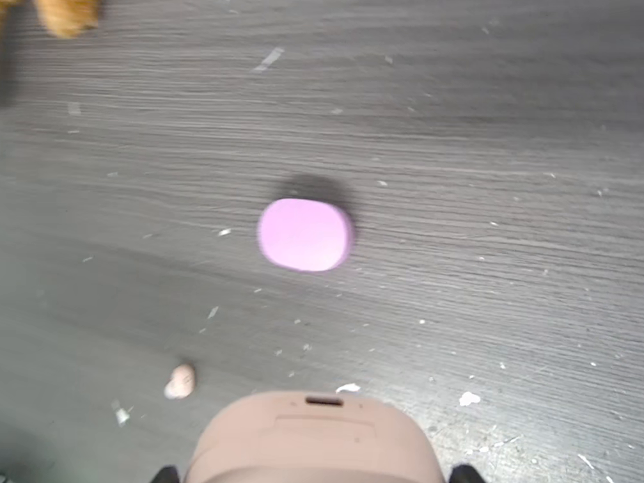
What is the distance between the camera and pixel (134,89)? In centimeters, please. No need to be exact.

34

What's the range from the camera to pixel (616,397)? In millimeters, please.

230

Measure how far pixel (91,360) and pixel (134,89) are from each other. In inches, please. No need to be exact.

9

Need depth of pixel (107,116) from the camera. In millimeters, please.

352

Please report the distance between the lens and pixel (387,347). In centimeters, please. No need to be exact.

27

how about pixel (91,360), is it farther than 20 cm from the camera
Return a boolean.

True

